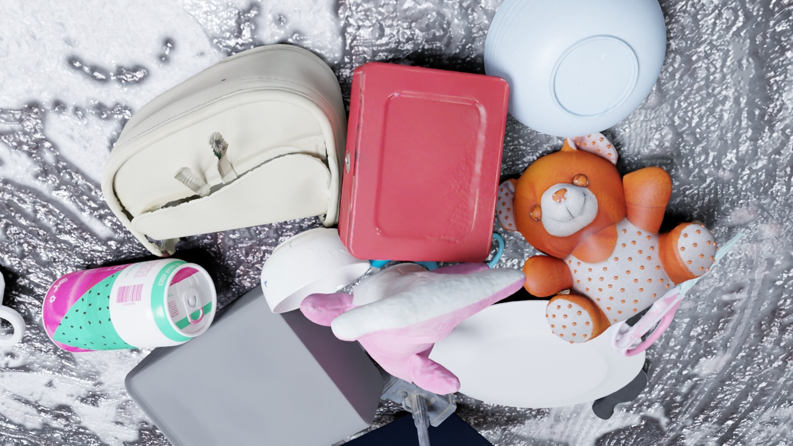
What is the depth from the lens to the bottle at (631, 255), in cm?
59.4
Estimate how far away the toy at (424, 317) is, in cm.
52.3
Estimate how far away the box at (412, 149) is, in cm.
48.1
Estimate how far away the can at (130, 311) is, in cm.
59.6
